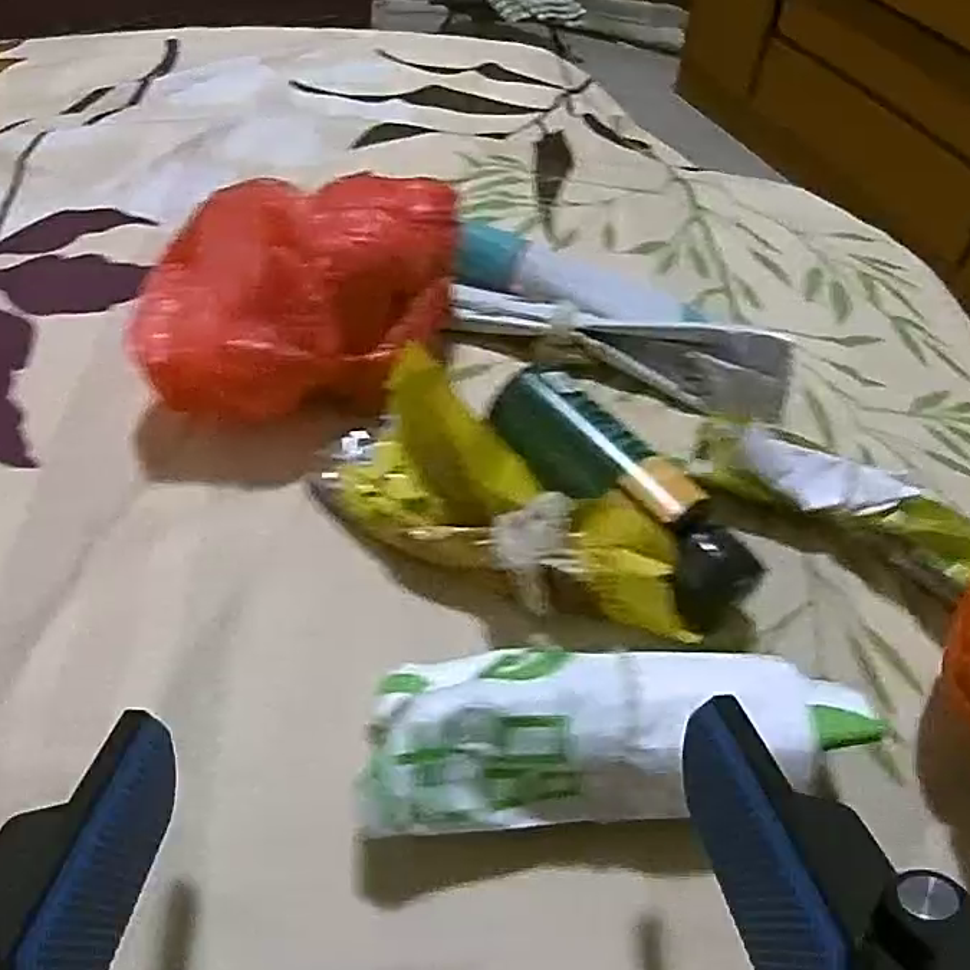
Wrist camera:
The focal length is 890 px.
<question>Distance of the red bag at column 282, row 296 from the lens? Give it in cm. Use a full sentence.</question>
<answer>The depth of the red bag at column 282, row 296 is 19 cm.</answer>
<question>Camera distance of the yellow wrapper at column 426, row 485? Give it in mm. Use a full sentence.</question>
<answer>The camera sees the yellow wrapper at column 426, row 485 at a depth of 184 mm.</answer>
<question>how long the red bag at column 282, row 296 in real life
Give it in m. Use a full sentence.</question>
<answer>The longest side of the red bag at column 282, row 296 is approximately 0.07 m.</answer>
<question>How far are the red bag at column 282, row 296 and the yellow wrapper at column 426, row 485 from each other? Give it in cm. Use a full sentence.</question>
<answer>A straight line from the red bag at column 282, row 296 to the yellow wrapper at column 426, row 485 would be 5 cm long.</answer>
